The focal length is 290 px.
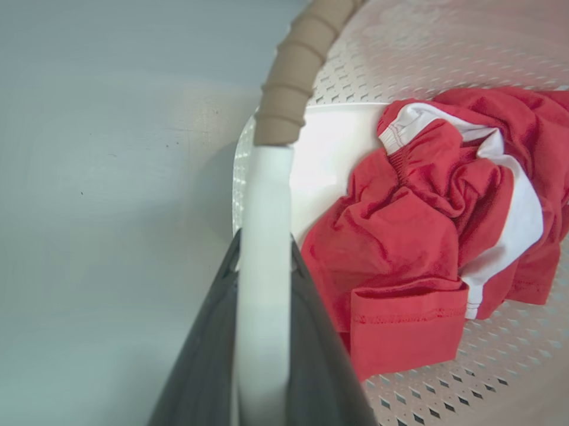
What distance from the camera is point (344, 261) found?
194mm

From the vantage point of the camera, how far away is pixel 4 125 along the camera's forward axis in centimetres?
16.5

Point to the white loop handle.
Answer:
(266, 195)

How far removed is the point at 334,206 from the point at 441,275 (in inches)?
3.26

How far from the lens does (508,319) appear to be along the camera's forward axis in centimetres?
24.3

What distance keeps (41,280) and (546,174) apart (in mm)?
351

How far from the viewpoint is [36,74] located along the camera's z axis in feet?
0.56

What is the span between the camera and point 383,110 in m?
0.22

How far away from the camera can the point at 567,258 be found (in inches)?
9.34

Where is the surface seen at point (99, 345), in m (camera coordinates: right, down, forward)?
(-0.135, 0.097, 0.194)

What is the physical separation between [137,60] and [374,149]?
0.18m

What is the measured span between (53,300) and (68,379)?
0.06 m

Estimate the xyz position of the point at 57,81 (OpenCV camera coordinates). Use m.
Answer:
(-0.147, -0.087, 0.176)

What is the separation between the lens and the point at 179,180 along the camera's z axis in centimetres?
20.6

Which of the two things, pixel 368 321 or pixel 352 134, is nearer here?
pixel 368 321

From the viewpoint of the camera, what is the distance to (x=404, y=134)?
0.683 ft
